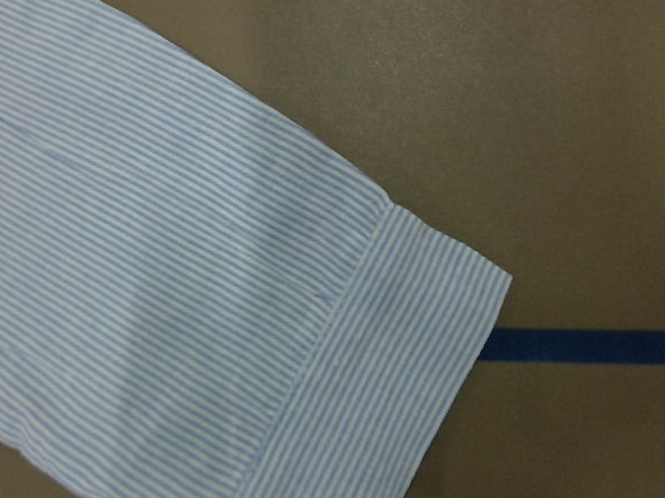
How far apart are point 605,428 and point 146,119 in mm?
173

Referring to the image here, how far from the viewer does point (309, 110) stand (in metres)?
0.171

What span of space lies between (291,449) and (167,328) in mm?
54

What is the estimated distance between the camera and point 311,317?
0.535 feet

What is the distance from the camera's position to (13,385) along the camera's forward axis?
17.0 centimetres

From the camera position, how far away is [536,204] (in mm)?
163

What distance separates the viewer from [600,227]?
0.527 feet

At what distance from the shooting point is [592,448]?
0.516 feet

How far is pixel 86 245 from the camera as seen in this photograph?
172 mm

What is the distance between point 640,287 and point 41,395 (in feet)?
0.622

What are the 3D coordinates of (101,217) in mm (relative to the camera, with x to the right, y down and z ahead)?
(-76, -10, 172)

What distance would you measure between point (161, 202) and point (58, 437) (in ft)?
0.266

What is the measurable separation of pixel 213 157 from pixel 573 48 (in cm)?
12.0

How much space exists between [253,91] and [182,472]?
0.123 m

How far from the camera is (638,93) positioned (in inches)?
6.37

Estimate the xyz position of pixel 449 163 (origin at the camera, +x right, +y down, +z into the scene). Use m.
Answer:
(0.037, -0.027, 0.166)

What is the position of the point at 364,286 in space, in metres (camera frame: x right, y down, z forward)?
(0.010, 0.012, 0.162)

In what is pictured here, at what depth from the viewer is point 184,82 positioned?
0.173 metres
